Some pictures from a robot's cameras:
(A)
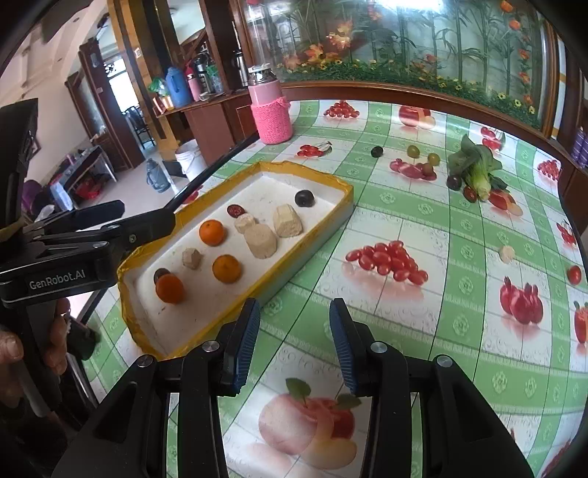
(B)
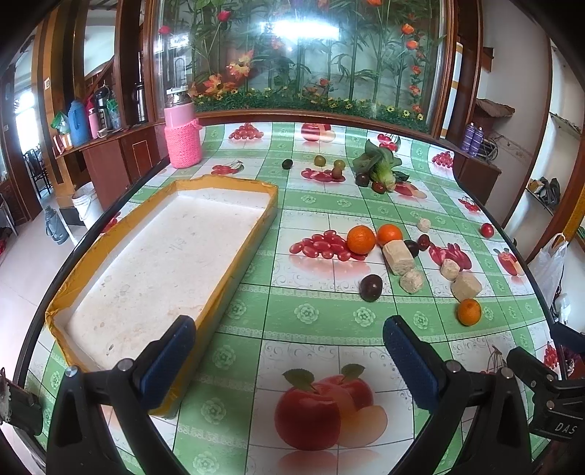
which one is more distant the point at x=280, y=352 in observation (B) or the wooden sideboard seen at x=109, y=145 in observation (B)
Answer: The wooden sideboard seen at x=109, y=145 in observation (B).
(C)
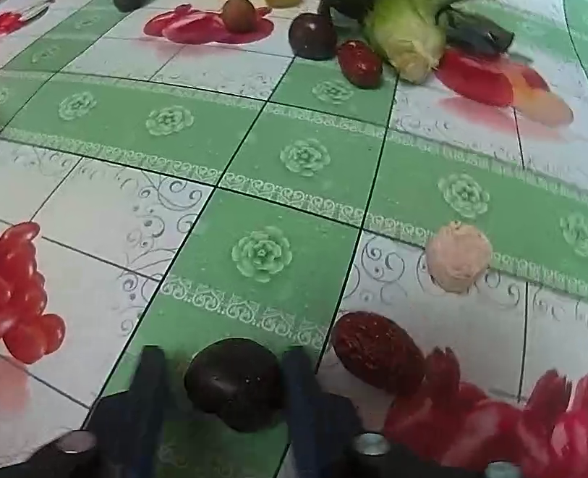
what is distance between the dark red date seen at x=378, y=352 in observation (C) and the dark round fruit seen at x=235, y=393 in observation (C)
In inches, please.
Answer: 1.6 in.
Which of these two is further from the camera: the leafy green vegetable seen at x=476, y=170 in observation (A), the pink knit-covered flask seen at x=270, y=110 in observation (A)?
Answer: The pink knit-covered flask.
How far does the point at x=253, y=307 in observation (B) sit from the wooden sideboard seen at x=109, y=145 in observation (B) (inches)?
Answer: 58.9 in.
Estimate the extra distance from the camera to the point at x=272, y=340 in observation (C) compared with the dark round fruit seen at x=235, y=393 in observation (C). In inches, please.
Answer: 1.1 in.
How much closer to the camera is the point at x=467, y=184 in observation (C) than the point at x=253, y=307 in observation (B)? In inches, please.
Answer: 1.2 in.
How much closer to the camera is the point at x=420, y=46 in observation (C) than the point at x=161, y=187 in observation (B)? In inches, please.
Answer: 6.8 in.
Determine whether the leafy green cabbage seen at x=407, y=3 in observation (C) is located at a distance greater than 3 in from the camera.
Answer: Yep.
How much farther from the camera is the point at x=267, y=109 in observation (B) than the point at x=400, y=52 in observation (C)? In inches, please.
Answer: 34.0 in.
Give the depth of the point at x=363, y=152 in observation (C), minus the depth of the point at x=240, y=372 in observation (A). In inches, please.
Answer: 4.4 in.
